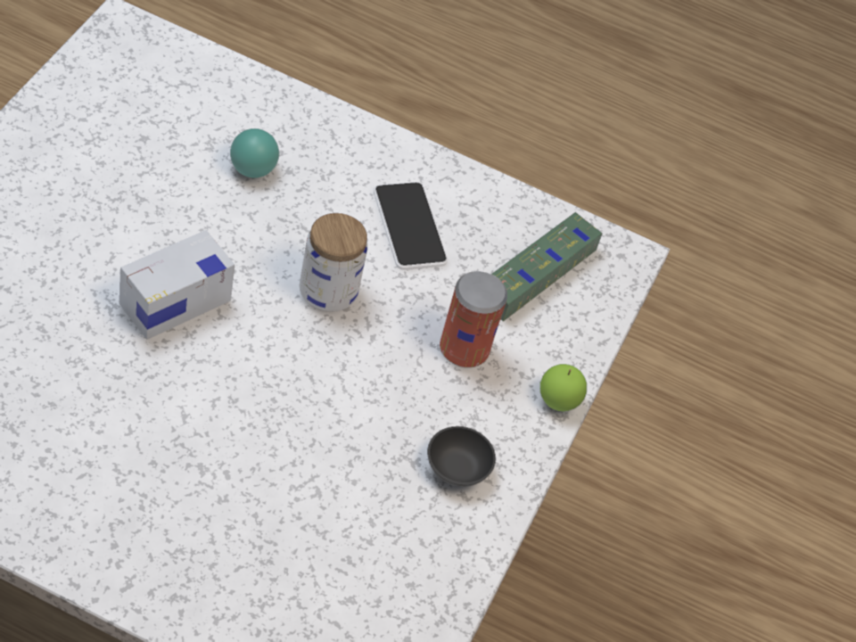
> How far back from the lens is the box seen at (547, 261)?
225 cm, roughly.
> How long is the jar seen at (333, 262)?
13 cm or so.
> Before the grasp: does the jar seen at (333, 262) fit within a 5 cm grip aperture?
No
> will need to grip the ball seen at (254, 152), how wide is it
6 cm or so.
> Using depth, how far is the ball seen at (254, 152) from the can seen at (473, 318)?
That's roughly 40 cm.
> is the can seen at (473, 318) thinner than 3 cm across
No
